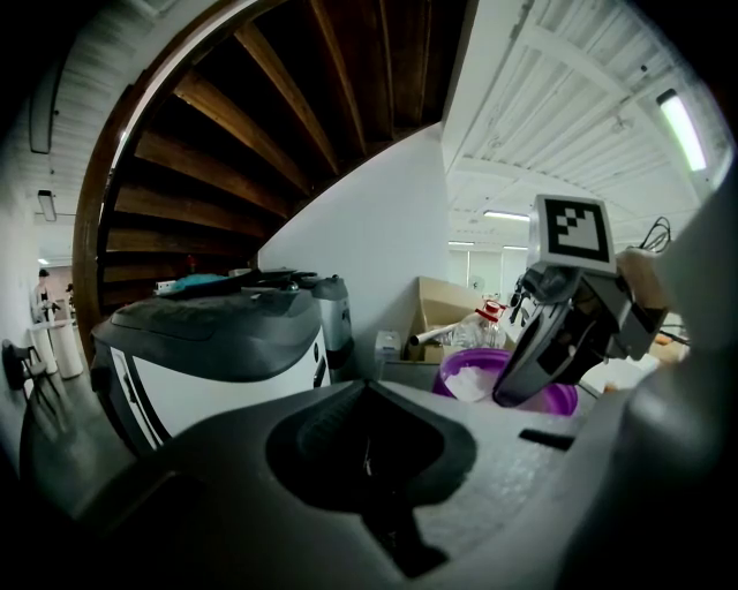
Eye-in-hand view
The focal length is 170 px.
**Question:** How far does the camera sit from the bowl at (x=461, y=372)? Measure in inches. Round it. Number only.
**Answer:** 9

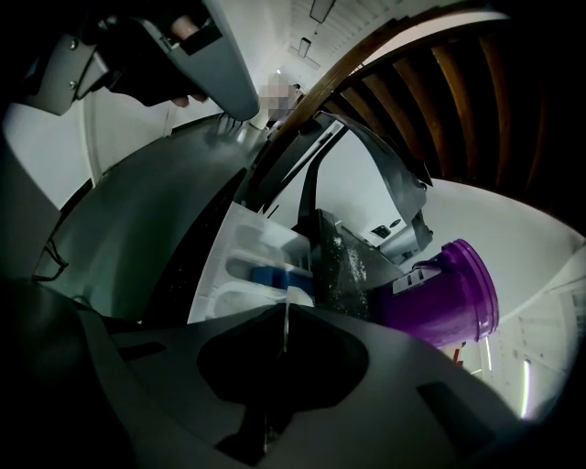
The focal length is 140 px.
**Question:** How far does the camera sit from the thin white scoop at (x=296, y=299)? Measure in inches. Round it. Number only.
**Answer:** 5

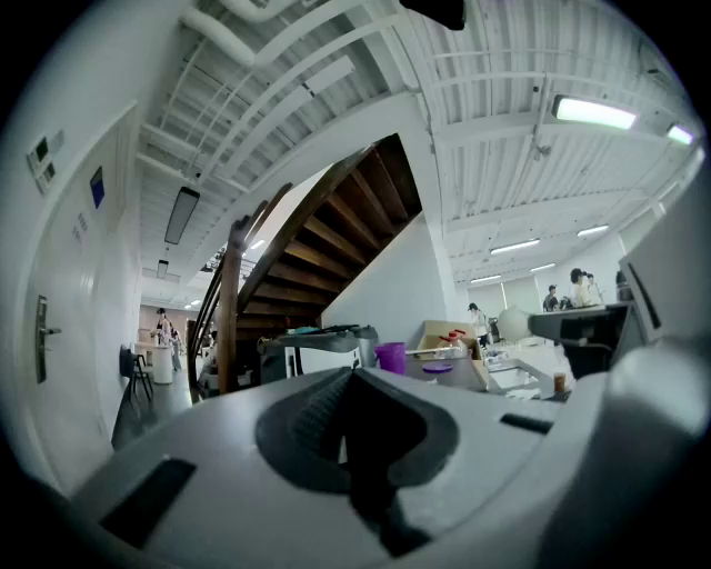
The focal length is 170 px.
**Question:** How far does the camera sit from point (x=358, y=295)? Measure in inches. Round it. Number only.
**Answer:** 89

